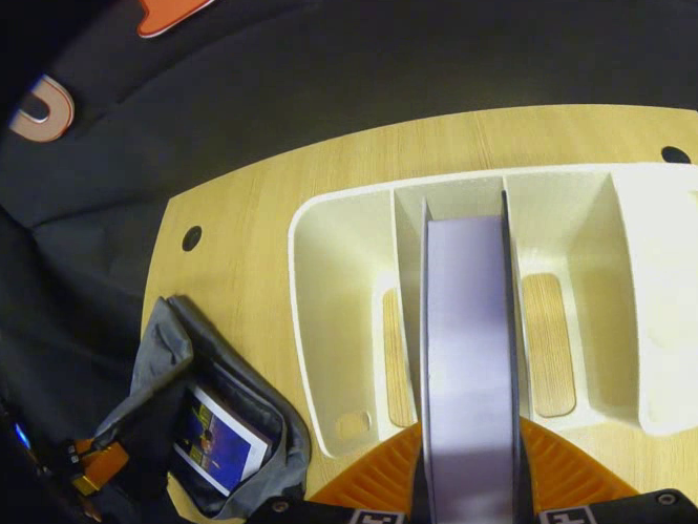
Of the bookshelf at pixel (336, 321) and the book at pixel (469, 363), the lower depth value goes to the book.
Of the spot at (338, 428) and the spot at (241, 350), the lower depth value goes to the spot at (338, 428).
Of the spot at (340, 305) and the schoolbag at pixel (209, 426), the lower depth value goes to the spot at (340, 305).
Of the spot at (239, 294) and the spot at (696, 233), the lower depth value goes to the spot at (696, 233).
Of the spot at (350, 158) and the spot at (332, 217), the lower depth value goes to the spot at (332, 217).
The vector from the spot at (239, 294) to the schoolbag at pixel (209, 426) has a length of 23.0 cm.
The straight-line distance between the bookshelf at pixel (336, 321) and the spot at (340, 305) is 2.0 cm.
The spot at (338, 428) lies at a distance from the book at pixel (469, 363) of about 21.7 cm.
